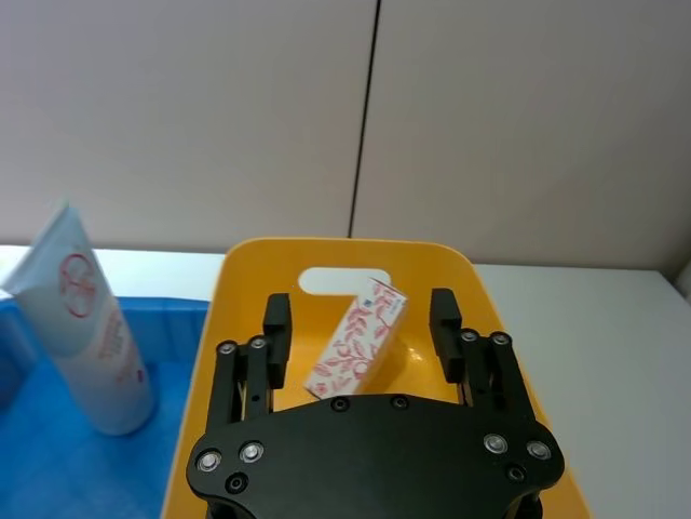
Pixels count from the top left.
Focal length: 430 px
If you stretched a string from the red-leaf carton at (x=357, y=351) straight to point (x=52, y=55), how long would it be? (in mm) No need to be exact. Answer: 365 millimetres
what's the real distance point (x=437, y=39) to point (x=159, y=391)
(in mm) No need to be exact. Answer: 388 millimetres
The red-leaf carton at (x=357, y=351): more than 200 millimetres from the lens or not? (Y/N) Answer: Y
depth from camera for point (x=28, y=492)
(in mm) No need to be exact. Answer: 285 millimetres
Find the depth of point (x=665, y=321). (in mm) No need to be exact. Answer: 491 millimetres
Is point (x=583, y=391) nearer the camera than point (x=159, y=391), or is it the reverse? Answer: point (x=159, y=391)
